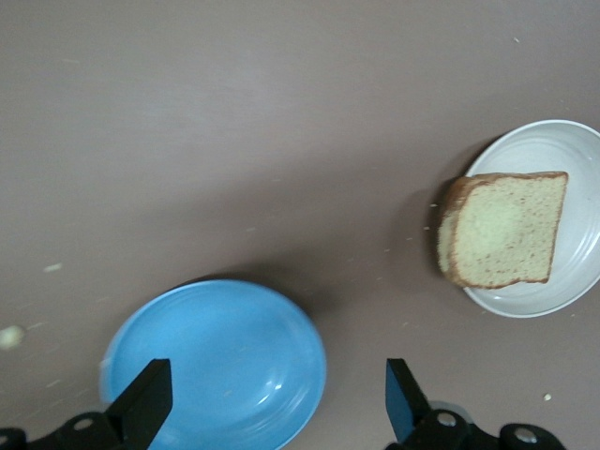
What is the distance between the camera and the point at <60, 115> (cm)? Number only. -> 28.9
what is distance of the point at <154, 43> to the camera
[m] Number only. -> 0.289
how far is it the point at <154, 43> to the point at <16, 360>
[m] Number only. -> 0.304
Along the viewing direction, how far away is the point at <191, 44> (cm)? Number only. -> 29.3
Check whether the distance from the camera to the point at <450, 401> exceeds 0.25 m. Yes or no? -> yes
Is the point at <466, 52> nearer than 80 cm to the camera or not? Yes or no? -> yes
